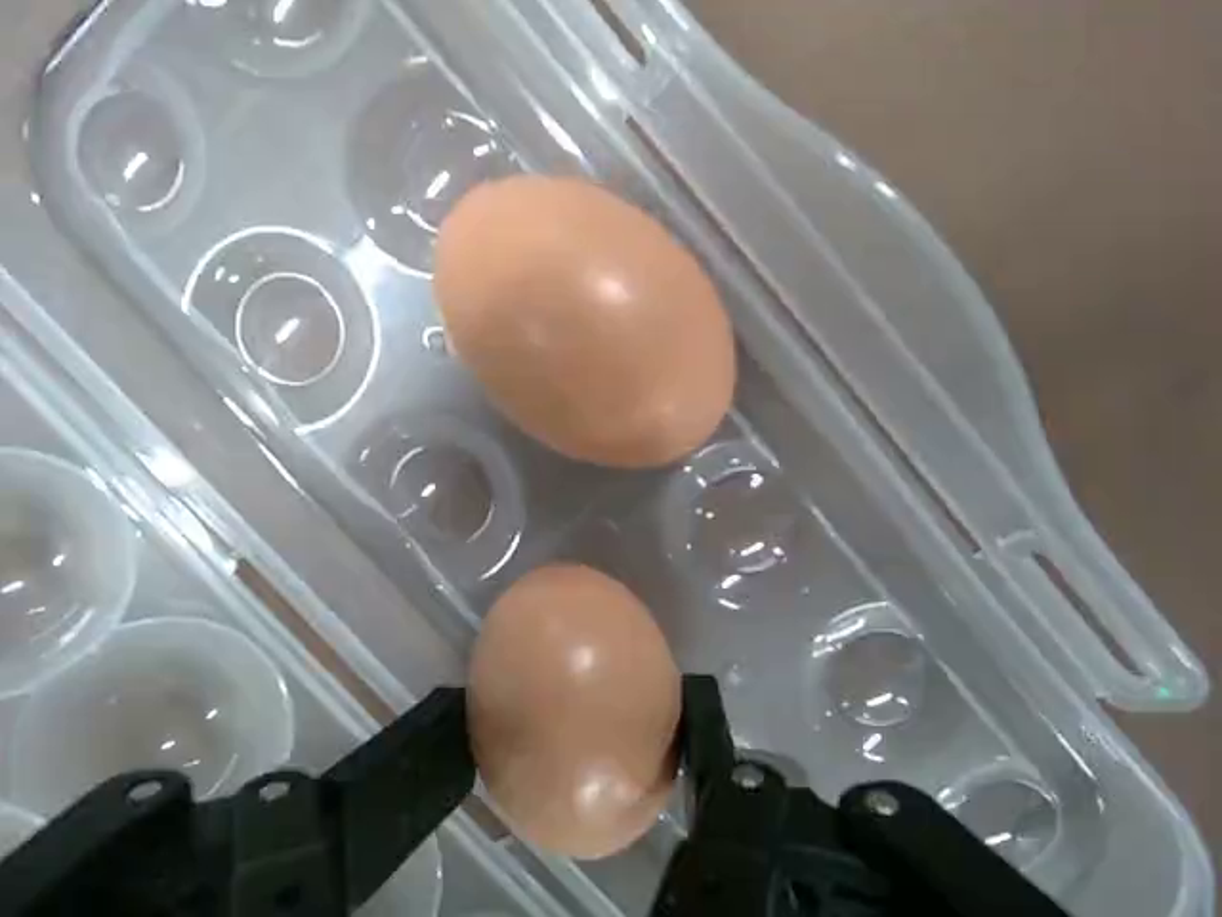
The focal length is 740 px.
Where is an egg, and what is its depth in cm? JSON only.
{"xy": [587, 323], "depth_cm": 11.8}
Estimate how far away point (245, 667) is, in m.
0.161
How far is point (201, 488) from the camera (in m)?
0.156
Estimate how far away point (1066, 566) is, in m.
0.137
